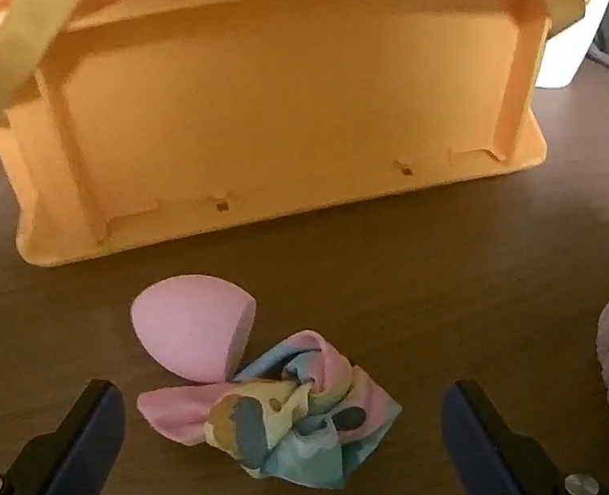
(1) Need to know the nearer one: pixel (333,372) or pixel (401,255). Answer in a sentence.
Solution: Pixel (333,372) is nearer.
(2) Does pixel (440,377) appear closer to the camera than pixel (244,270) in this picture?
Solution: yes
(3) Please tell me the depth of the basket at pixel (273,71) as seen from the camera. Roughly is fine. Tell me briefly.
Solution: Estimated at 19 cm.
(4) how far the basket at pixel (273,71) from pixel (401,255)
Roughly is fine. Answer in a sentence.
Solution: It's about 10 cm.
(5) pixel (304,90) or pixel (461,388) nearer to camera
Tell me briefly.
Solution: Pixel (461,388), by the look of it.
